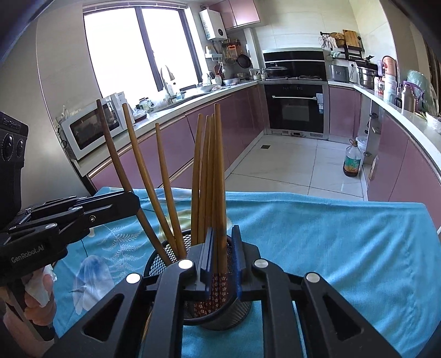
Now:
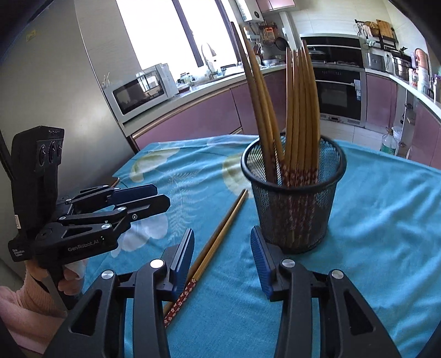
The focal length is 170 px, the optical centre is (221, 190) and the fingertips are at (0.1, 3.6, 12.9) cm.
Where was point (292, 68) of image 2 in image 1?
[200, 144]
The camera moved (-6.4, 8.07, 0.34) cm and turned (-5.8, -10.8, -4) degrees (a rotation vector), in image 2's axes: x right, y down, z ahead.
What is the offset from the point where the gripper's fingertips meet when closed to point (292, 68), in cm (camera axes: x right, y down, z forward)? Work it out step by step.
Match in image 1: (200, 144)
Lens distortion: too large to triangulate
Estimated depth ≈ 13.1 cm
Right of the camera ≈ 7.4 cm
Down from the camera ≈ -12.7 cm
From the fingertips = (right, down, depth) − fingertips = (7.4, -12.7, 13.1) − (0.1, 3.6, 12.9) = (7.3, -16.3, 0.2) cm
Would closing now pinch that exact spot? no
